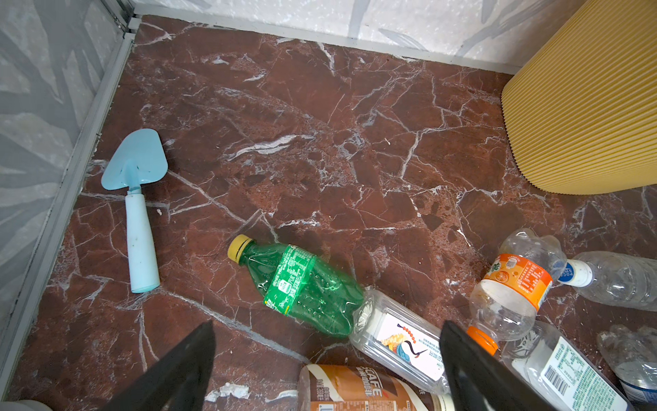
**What advance is still needed to bring the fingertips level with the green bottle in centimeters?**
13 centimetres

**what sideways move puts the gripper in line with the blue trowel in centimeters?**
Left by 22 centimetres

**how far do I still have to push forward to be even with the blue trowel
Report lengths in centimeters.**
18 centimetres

**Should the end effector go left or right so it's aligned with the green bottle?**
Left

